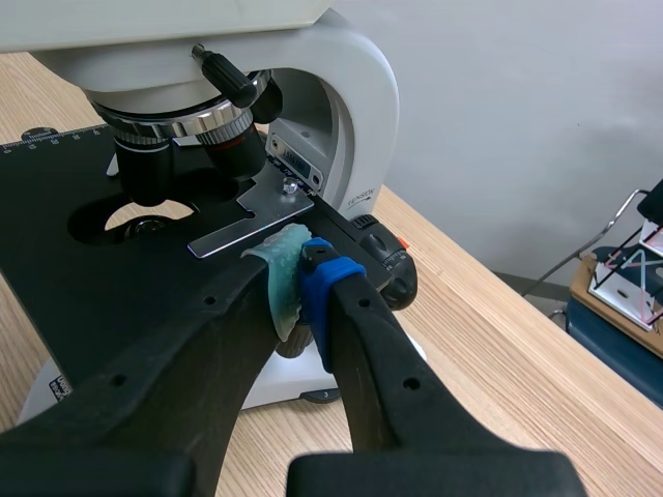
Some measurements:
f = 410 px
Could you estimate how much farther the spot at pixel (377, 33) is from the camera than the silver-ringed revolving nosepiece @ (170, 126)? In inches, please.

34.2 inches

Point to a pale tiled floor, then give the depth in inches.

No pale tiled floor in view

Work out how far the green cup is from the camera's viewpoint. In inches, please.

Not in this picture

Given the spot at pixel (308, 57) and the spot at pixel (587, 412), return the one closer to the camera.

The spot at pixel (308, 57)

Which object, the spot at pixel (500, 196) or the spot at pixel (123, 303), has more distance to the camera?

The spot at pixel (500, 196)

